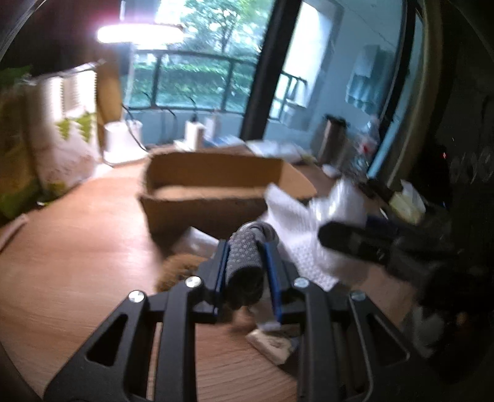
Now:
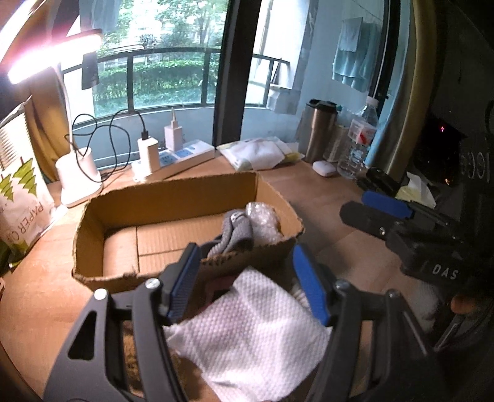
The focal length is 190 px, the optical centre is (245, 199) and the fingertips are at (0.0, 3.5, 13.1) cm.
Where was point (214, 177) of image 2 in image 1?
[253, 157]
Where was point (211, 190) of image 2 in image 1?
[249, 166]
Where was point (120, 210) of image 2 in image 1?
[173, 169]
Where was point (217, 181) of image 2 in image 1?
[254, 160]
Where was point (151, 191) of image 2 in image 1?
[203, 158]
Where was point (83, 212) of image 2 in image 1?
[149, 160]
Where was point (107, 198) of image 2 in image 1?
[167, 157]
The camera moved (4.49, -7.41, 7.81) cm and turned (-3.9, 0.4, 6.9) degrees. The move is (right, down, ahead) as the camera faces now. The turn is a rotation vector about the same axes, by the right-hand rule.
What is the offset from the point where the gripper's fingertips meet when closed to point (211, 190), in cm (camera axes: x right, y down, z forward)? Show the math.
Match in image 1: (249, 166)
Lens distortion: small
With the camera's turn undone = (249, 166) rotated by (3.9, -0.4, -6.9) degrees = (243, 152)
Disparity in y = 152 - 190 = -38 px
Pixels from centre = 152 - 199 = -47 px
Depth = (focal length * move down - pixels from centre * move ahead) / disparity = (190 * (-7.41) - (-47) * 7.81) / (-38) = (-1407.9 - (-367.07)) / (-38) = -1040.83 / (-38) = 27.4 cm
Right of the camera = (x - centre x) * depth / focal length = (211 - 245) * 27.4 / 190 = -4.9 cm
Down from the camera = (y - centre y) * depth / focal length = (190 - 199) * 27.4 / 190 = -1.3 cm
Offset = (right, down, depth) - fingertips = (-4.9, -1.3, 27.4) - (0.0, 3.5, 13.1) = (-4.9, -4.8, 14.3) cm
Would the fingertips close on that exact spot? no
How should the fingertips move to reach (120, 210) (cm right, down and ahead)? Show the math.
Match in image 1: (173, 169)
Lens distortion: too large to triangulate
Depth: about 22.7 cm
Right of the camera: about -17.8 cm
Down from the camera: about 1.5 cm
Offset = (right, down, depth) - fingertips = (-17.8, 1.5, 22.7) - (0.0, 3.5, 13.1) = (-17.8, -2.0, 9.6) cm
Would the fingertips close on that exact spot? no
